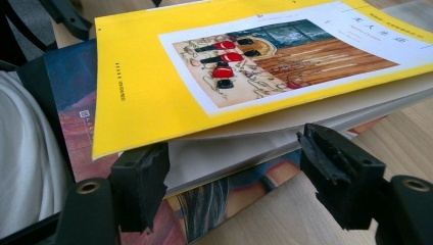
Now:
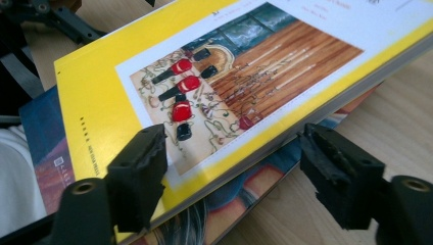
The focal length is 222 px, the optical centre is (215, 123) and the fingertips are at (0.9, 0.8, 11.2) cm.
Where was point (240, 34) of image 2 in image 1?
[282, 35]
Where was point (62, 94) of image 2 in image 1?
[100, 44]
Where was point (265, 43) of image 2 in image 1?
[305, 45]
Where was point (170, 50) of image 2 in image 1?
[214, 33]
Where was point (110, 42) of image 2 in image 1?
[155, 15]
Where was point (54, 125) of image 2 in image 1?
[82, 78]
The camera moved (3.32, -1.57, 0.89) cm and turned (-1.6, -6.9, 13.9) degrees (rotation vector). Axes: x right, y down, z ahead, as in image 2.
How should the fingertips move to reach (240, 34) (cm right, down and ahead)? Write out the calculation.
Match in image 1: (282, 35)
Lens distortion: small
Without the rotation = (282, 35) rotated by (1.6, 6.9, -13.9) degrees = (288, 7)
Parallax in x = 288 - 240 = 48 px
Pixels from centre = 288 - 215 = 73 px
Depth = (focal length * move right - pixels from centre * move ahead) / parallax = (222 * 3.32 - 73 * 0.89) / 48 = (737.04 - 64.97) / 48 = 672.07 / 48 = 14.0 cm
Right of the camera = (x - centre x) * depth / focal length = (240 - 215) * 14.0 / 222 = 1.6 cm
Down from the camera = (y - centre y) * depth / focal length = (34 - 123) * 14.0 / 222 = -5.6 cm
Offset = (right, down, depth) - fingertips = (1.6, -5.6, 14.0) - (0.9, 0.8, 11.2) = (0.7, -6.4, 2.8) cm
Between the fingers? no
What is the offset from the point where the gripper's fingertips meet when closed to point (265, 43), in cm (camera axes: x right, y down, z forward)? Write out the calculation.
Match in image 1: (305, 45)
Lens distortion: small
Without the rotation = (305, 45) rotated by (1.6, 6.9, -13.9) degrees = (315, 10)
Parallax in x = 315 - 265 = 50 px
Pixels from centre = 315 - 215 = 100 px
Depth = (focal length * move right - pixels from centre * move ahead) / parallax = (222 * 3.32 - 100 * 0.89) / 50 = (737.04 - 89) / 50 = 648.04 / 50 = 13.0 cm
Right of the camera = (x - centre x) * depth / focal length = (265 - 215) * 13.0 / 222 = 2.9 cm
Down from the camera = (y - centre y) * depth / focal length = (43 - 123) * 13.0 / 222 = -4.7 cm
Offset = (right, down, depth) - fingertips = (2.9, -4.7, 13.0) - (0.9, 0.8, 11.2) = (2.0, -5.5, 1.8) cm
Between the fingers? no
